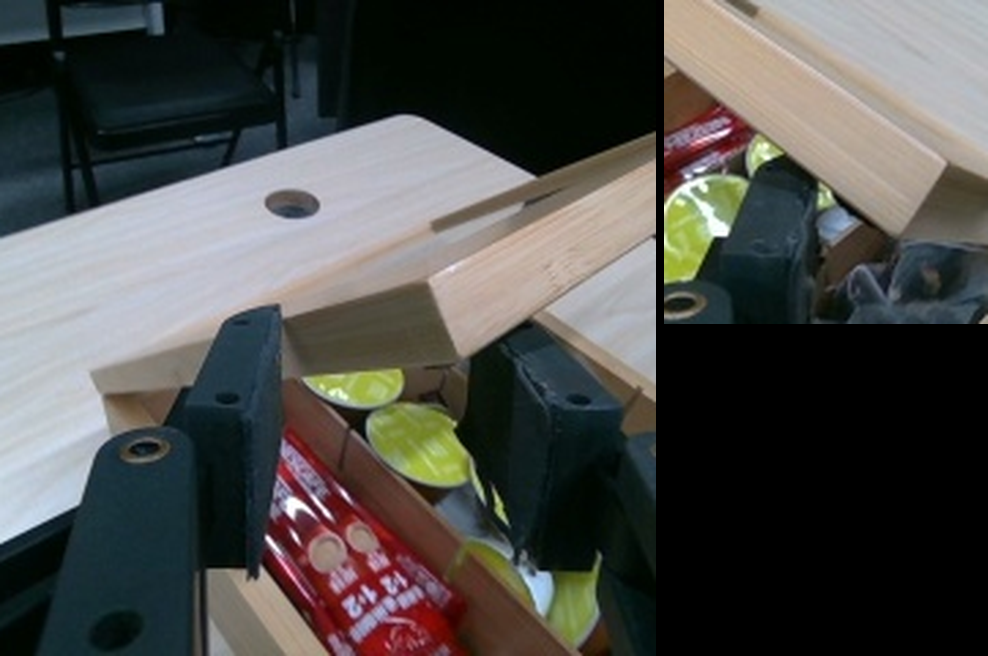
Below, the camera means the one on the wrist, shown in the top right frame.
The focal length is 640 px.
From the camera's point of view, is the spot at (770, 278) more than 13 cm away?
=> no
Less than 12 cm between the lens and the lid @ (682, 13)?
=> yes
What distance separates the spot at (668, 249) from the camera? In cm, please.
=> Approximately 26.4 cm.
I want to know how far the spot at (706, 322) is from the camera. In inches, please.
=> 2.5 in from the camera.
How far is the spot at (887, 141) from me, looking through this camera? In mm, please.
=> The camera is 74 mm from the spot at (887, 141).
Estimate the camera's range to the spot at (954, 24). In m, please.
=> 0.521 m from the camera.
